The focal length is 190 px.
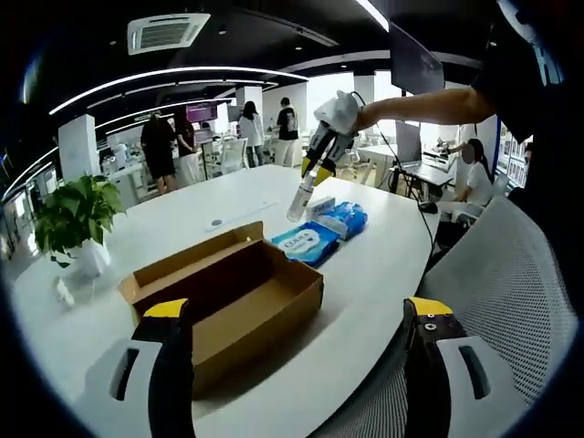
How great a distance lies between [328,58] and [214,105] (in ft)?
9.947

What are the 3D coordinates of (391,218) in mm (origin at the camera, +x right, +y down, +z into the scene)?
(331, 5, 630)

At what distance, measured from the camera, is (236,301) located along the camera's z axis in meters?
0.337

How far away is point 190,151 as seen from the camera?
243.7 centimetres

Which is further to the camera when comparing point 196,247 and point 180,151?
point 180,151

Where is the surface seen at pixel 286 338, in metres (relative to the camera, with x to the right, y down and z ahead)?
(-0.019, 0.198, 0.268)

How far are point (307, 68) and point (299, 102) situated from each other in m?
1.251

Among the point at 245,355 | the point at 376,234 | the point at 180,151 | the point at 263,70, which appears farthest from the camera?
the point at 263,70

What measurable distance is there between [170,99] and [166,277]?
7.180 metres

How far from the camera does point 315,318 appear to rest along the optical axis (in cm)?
30.9

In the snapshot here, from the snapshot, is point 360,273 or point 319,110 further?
point 360,273

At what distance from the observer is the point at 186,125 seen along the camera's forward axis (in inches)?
89.41

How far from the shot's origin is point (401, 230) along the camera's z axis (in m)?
0.555

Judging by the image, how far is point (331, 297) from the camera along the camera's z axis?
35.2cm

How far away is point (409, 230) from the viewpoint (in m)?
0.554

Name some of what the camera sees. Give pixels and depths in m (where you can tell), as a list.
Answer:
- shoe box (228, 296): 0.337 m
- clear plastic bottle (297, 203)
- white worktop (365, 275): 0.399 m
- blue wipes pack (307, 245): 0.448 m
- potted plant (73, 219)

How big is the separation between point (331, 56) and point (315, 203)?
4.806 metres

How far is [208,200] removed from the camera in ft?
2.656
